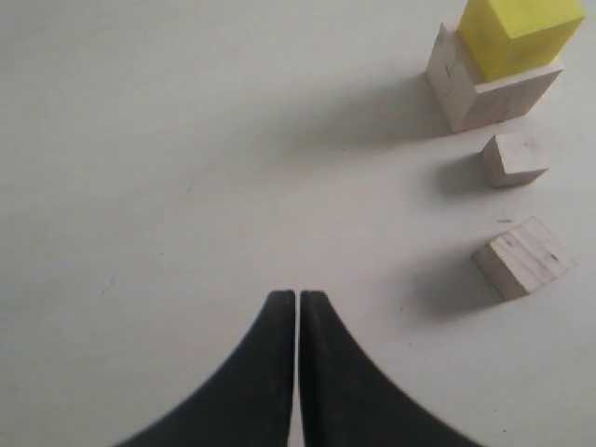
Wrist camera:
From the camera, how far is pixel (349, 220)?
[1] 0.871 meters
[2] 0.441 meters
[2] 0.441 meters
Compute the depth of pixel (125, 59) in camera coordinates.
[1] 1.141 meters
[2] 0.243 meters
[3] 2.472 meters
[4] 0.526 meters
[4] 0.526 meters
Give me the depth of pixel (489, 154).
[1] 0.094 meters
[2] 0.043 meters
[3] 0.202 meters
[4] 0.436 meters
[4] 0.436 meters
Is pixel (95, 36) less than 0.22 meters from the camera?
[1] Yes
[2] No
[2] No
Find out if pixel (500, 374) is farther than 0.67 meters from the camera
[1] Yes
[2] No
[2] No
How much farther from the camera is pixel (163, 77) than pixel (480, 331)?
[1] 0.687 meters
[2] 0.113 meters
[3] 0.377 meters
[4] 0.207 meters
[2] 0.113 meters
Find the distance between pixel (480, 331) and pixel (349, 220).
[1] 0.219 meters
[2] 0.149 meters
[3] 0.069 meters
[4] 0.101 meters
[2] 0.149 meters
